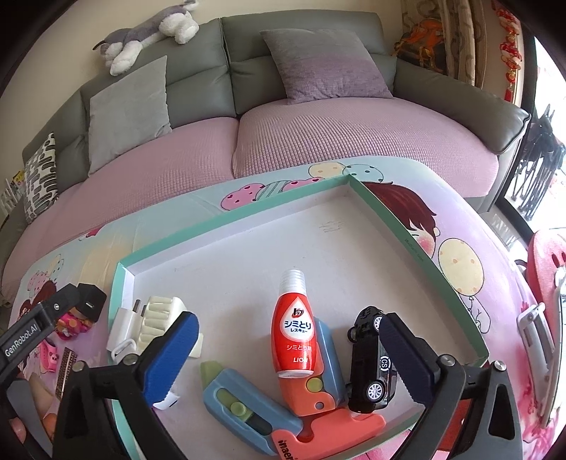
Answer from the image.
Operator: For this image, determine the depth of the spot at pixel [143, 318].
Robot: 13.1cm
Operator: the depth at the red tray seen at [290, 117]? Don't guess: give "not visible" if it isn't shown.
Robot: not visible
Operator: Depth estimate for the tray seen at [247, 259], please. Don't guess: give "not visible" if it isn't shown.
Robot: 21.1cm
